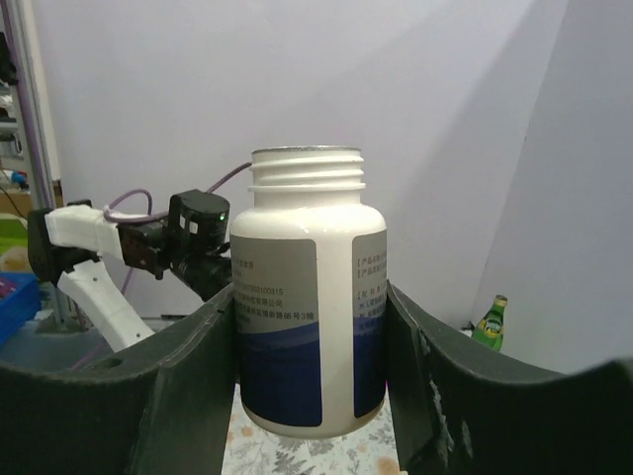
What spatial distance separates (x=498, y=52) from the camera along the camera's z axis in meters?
0.826

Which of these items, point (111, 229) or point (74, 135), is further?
point (74, 135)

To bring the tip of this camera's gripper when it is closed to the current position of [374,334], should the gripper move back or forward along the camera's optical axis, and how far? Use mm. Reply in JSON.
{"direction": "back", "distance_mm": 31}

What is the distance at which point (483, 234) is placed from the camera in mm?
1008

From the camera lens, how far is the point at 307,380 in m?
0.111

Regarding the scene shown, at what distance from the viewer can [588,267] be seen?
73.7cm

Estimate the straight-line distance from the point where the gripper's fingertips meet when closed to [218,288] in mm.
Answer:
326

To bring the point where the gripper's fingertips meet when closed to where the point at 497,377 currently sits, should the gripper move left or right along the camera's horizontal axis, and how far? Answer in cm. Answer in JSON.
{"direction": "right", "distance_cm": 3.0}

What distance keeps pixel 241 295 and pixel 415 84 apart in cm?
82.6

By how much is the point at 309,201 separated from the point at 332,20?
0.769 metres

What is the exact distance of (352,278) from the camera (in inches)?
4.31

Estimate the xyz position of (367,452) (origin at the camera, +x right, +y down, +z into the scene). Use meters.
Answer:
(0.088, 0.367, 0.673)

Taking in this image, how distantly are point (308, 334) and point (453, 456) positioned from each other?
0.160 ft

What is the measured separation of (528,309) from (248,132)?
2.425 ft

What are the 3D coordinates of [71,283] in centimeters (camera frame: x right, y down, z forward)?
(-39.5, 6.7, 62.0)

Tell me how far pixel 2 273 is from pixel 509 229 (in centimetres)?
122.1

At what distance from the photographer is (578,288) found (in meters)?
0.759

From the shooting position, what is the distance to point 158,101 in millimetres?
760

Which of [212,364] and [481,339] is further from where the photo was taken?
[481,339]

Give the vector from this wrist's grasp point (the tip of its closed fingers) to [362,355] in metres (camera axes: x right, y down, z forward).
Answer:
(0.015, 0.015, -0.034)

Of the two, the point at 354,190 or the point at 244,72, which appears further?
the point at 244,72

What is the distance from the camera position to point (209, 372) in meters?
0.097

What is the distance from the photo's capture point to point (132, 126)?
0.771 metres

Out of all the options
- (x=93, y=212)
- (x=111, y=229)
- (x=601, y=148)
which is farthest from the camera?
(x=601, y=148)

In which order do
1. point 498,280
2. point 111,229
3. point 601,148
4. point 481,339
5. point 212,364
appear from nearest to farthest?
1. point 212,364
2. point 111,229
3. point 601,148
4. point 481,339
5. point 498,280

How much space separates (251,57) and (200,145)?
0.667ft

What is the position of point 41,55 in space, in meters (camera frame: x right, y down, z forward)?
(-0.502, -0.338, 0.699)
